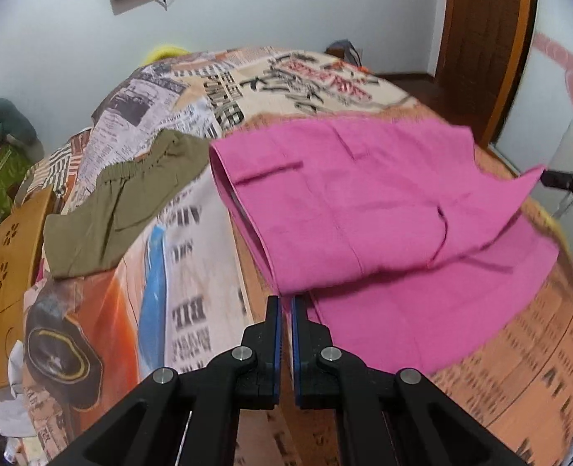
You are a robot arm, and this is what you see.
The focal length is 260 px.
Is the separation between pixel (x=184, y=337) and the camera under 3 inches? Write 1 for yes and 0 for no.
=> 0
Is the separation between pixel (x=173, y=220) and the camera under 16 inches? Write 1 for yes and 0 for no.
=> 1
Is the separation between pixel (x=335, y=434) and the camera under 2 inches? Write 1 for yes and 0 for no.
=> 0
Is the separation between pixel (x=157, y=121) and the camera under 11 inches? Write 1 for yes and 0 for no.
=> 0
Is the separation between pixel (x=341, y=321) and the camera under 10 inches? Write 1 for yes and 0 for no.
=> 1
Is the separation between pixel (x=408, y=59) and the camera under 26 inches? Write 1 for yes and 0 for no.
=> 0
